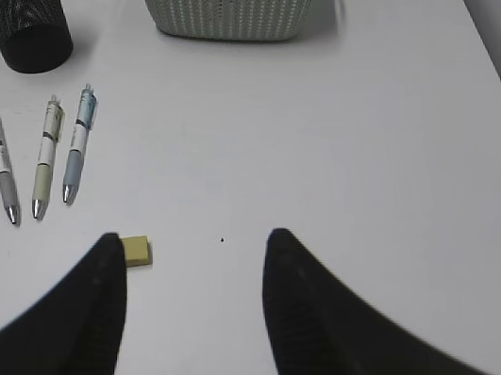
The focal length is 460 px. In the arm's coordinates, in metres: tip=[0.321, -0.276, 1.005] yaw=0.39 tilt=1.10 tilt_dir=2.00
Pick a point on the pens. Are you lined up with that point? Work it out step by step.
Pens: at (46, 152)
Spot straight below the gripper: below the picture
Gap right in the picture ≈ -0.152 m
Gap up in the picture ≈ 0.230 m
Picture right, in the arm's axes = (cos(yaw), sin(yaw)) = (cos(0.39), sin(0.39)) = (0.925, 0.380)
Picture up, in the arm's axes = (-sin(yaw), cos(yaw)) = (-0.380, 0.925)
Move = gap right * picture right + gap up * picture up = -0.152 * (0.925, 0.380) + 0.230 * (-0.380, 0.925) = (-0.228, 0.155) m
New position = tip + move = (0.321, -0.276) + (-0.228, 0.155) = (0.093, -0.121) m
Distance to move = sqrt((-0.228)^2 + 0.155^2) = 0.276 m
Lined up (within 0.02 m)? 0.276 >= 0.02, so no
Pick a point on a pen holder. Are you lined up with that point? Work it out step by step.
Pen holder: at (21, 15)
Spot straight below the gripper: below the picture
Gap right in the picture ≈ -0.177 m
Gap up in the picture ≈ 0.351 m
Picture right, in the arm's axes = (cos(yaw), sin(yaw)) = (cos(0.39), sin(0.39)) = (0.925, 0.380)
Picture up, in the arm's axes = (-sin(yaw), cos(yaw)) = (-0.380, 0.925)
Move = gap right * picture right + gap up * picture up = -0.177 * (0.925, 0.380) + 0.351 * (-0.380, 0.925) = (-0.297, 0.257) m
New position = tip + move = (0.321, -0.276) + (-0.297, 0.257) = (0.024, -0.019) m
Distance to move = sqrt((-0.297)^2 + 0.257^2) = 0.393 m
Lined up (within 0.02 m)? 0.393 >= 0.02, so no
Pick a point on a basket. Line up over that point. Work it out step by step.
Basket: at (227, 2)
Spot straight below the gripper: below the picture
Gap right in the picture ≈ 0.025 m
Gap up in the picture ≈ 0.380 m
Picture right, in the arm's axes = (cos(yaw), sin(yaw)) = (cos(0.39), sin(0.39)) = (0.925, 0.380)
Picture up, in the arm's axes = (-sin(yaw), cos(yaw)) = (-0.380, 0.925)
Move = gap right * picture right + gap up * picture up = 0.025 * (0.925, 0.380) + 0.380 * (-0.380, 0.925) = (-0.121, 0.361) m
New position = tip + move = (0.321, -0.276) + (-0.121, 0.361) = (0.200, 0.085) m
Distance to move = sqrt((-0.121)^2 + 0.361^2) = 0.381 m
Lined up already (within 0.02 m)? 0.381 >= 0.02, so no
